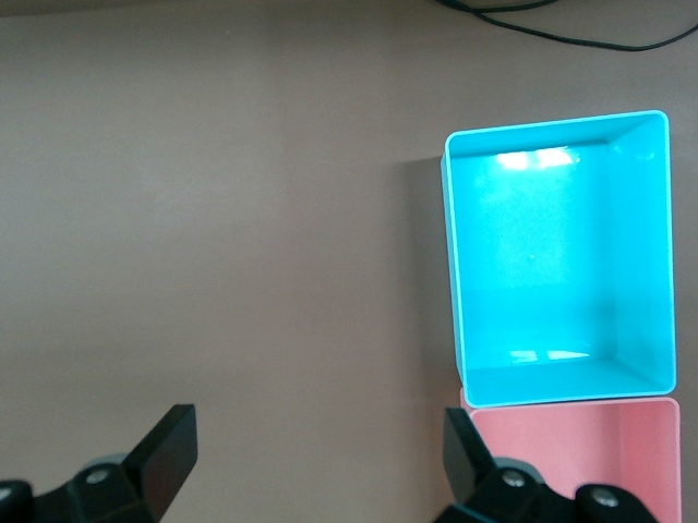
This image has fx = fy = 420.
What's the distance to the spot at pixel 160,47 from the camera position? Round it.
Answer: 56 centimeters
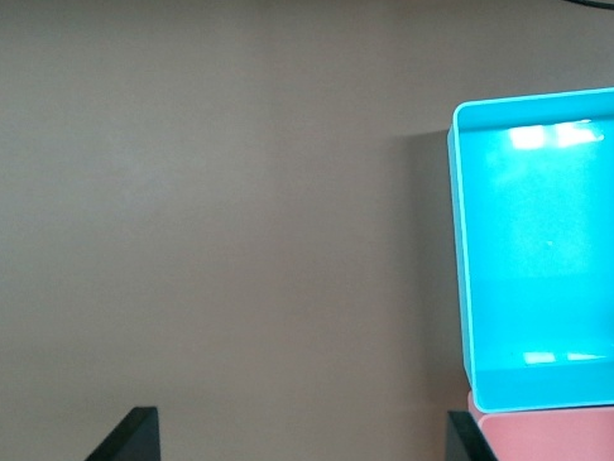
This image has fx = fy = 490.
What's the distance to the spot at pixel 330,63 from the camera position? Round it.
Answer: 58 centimeters
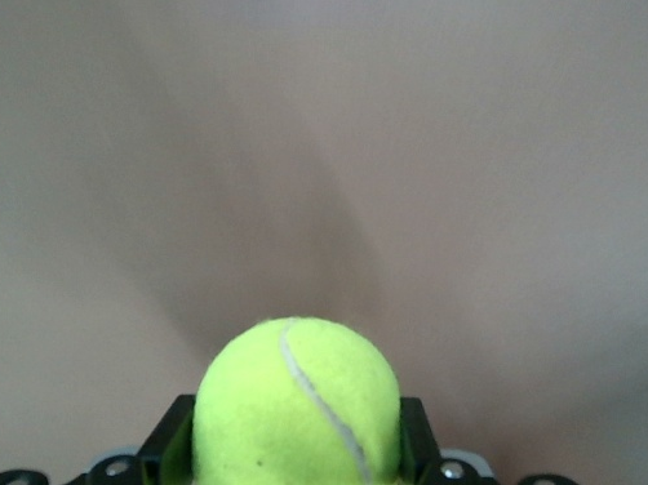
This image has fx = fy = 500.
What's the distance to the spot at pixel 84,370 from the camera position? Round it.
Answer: 21 centimeters
